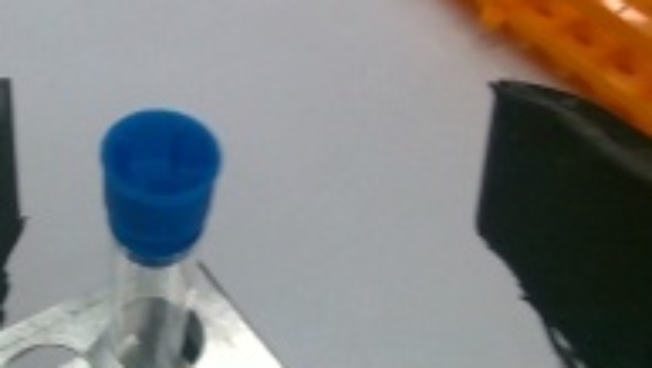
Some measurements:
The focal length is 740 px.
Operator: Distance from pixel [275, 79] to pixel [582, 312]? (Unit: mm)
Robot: 231mm.
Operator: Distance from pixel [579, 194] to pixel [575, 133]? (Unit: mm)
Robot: 7mm.
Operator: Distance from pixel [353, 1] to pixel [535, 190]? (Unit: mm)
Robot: 280mm.
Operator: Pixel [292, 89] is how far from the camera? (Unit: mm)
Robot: 309mm.
